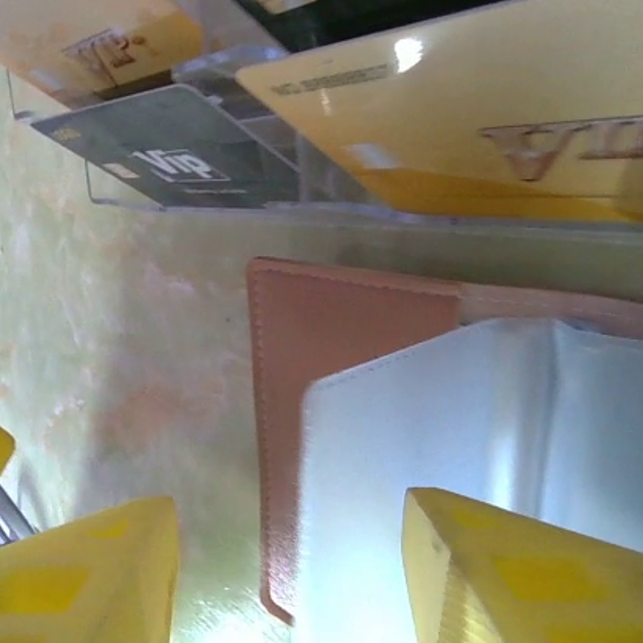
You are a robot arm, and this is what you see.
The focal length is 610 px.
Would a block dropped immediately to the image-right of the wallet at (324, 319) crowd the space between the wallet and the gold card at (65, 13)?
no
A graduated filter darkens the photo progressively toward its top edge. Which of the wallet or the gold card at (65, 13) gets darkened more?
the gold card
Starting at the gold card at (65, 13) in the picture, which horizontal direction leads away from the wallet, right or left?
left
